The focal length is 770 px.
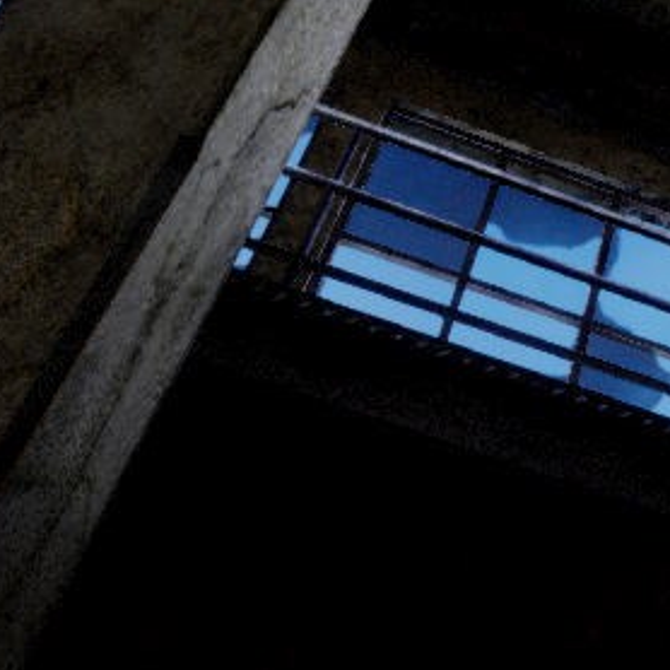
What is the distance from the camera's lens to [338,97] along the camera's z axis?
20.2 feet

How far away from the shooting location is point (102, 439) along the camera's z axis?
5.22 ft

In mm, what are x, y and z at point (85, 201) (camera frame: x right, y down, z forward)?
(-420, -216, 1550)

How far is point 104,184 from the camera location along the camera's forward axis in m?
1.57

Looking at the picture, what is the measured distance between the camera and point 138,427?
176 centimetres

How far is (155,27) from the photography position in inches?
70.8

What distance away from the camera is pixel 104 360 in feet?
4.92

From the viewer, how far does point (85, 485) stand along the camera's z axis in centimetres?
157

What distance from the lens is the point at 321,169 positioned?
5.76 metres

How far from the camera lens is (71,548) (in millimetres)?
1592

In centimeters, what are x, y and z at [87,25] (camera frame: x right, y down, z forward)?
(-46, -59, 179)
